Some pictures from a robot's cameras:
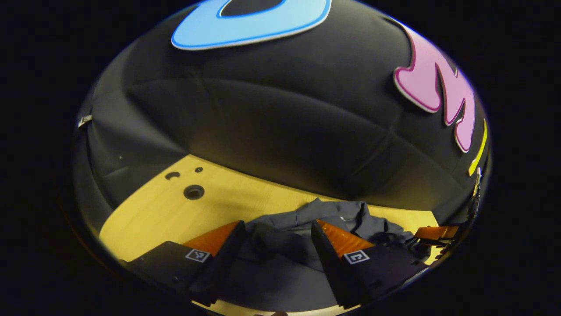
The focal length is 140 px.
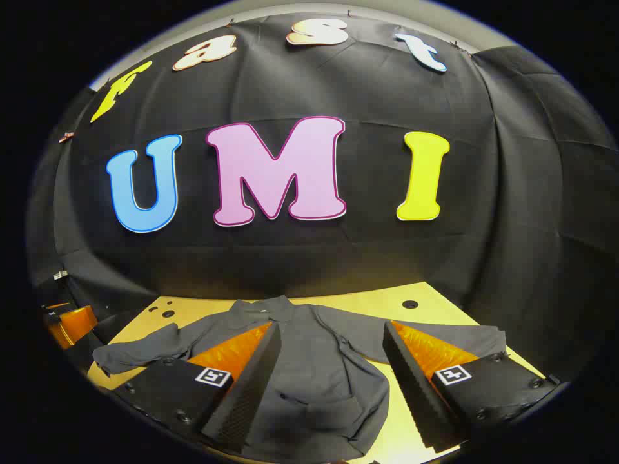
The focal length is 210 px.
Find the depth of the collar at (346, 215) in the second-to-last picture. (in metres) 0.300 meters.
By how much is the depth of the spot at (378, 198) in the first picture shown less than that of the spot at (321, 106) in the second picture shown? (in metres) 0.154 meters.
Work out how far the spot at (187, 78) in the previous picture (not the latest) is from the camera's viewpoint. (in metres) 0.181 meters.
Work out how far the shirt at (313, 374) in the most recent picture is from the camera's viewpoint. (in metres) 0.338 meters.
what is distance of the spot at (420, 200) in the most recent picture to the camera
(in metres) 0.592 meters.
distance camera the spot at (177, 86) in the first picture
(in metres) 0.195 meters.
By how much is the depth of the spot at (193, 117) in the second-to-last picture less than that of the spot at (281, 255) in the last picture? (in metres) 0.364 meters.
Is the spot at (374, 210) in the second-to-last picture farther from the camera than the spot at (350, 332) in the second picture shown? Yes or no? No.
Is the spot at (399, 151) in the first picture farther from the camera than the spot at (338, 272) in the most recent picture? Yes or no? No.
